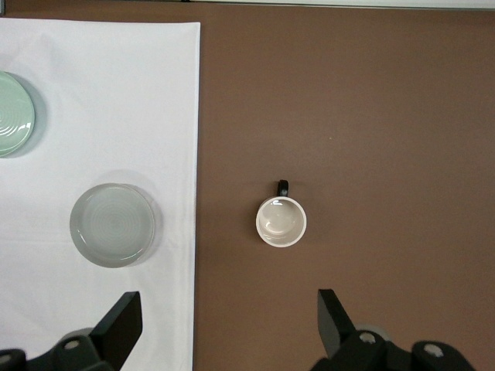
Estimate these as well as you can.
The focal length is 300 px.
Prompt: distance the mug near x=281, y=222 and the plate near x=113, y=224
Report lengths in mm.
Response: 365 mm.

Prompt: Find the true width of the plate. Report lengths in mm.
Response: 187 mm.

Prompt: What's the range from the camera to the mug in mm?
Response: 638 mm.

